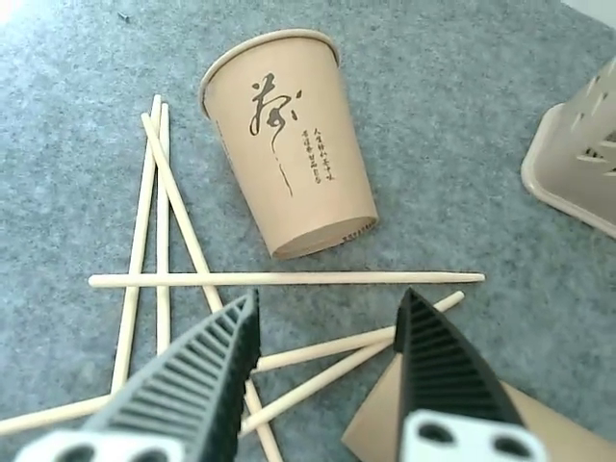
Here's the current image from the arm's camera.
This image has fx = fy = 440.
[INFO] sensor-to-fallen paper cup at (289, 144) distance: 160 millimetres
[INFO] viewer distance to the spot at (416, 303): 122 millimetres
[INFO] depth of the spot at (433, 18): 260 millimetres
[INFO] sensor-to-spot at (320, 157) distance: 160 millimetres
[INFO] farther from camera (the spot at (430, 362) vs the spot at (213, 136)): The spot at (213, 136)
